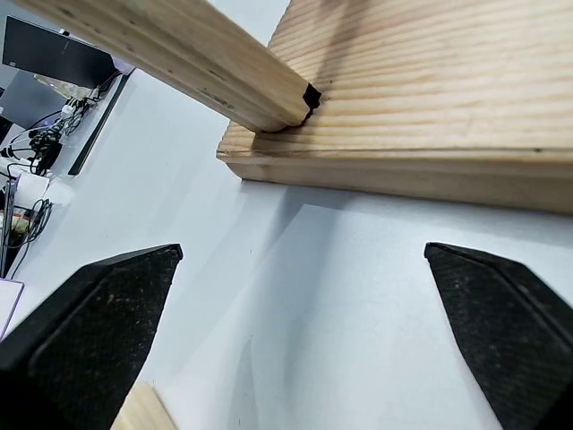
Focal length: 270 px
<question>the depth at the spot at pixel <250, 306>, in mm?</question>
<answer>138 millimeters</answer>
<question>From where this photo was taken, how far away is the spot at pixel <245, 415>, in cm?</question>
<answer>11.5 centimeters</answer>
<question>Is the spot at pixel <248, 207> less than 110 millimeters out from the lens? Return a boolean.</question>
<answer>False</answer>
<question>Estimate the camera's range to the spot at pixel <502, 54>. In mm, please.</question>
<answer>83 millimeters</answer>
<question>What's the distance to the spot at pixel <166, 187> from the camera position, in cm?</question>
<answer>25.1 centimeters</answer>
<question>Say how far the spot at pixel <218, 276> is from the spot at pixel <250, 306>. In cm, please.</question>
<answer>3.4 centimeters</answer>
